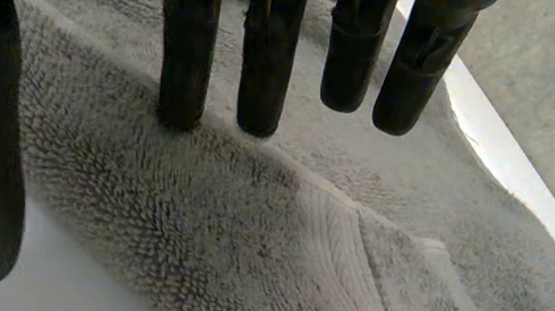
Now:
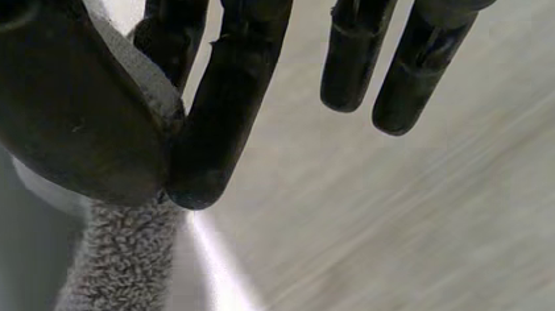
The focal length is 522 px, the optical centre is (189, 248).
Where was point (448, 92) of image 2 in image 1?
out of view
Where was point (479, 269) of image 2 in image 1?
out of view
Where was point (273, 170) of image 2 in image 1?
out of view
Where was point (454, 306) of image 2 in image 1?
out of view
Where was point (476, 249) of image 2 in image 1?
out of view
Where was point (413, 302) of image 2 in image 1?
out of view
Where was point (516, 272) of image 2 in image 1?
out of view
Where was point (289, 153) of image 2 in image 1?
out of view
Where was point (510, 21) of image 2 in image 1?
out of view
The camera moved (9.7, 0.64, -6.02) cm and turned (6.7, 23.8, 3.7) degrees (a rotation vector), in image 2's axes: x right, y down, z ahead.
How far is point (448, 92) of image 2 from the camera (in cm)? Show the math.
Same point in image 1: out of view, so can't triangulate
Depth ~ 62.7 cm
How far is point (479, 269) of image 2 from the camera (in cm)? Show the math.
Same point in image 1: out of view, so can't triangulate
Depth ~ 57.1 cm
